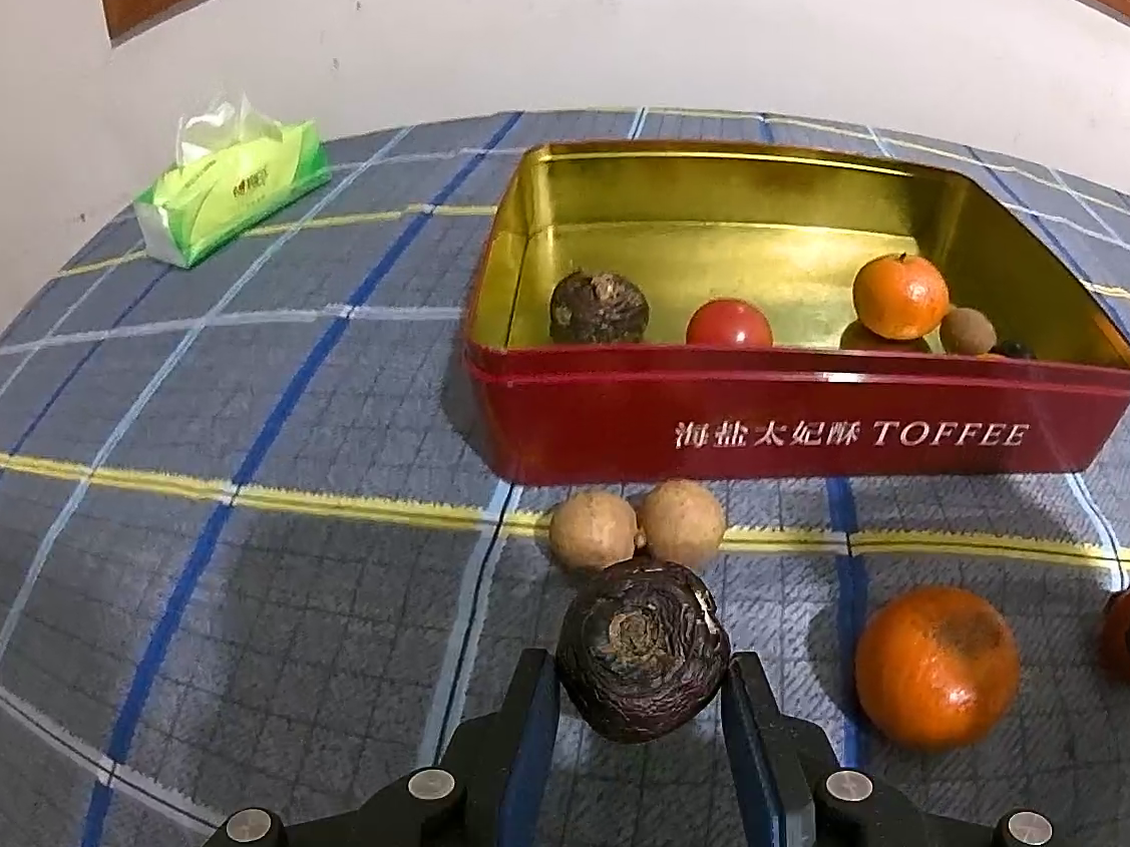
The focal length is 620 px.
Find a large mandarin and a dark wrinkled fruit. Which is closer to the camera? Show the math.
Large mandarin: at (934, 667), depth ≈ 12.3 cm
Dark wrinkled fruit: at (598, 308), depth ≈ 21.4 cm
Comparison: 12.3 < 21.4
Answer: large mandarin
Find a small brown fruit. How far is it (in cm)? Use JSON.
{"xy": [967, 331], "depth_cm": 21.8}
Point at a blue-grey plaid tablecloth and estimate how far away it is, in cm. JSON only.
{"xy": [131, 591], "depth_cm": 16.3}
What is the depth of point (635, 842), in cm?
12.6
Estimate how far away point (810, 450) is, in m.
0.184
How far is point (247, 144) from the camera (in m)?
0.307
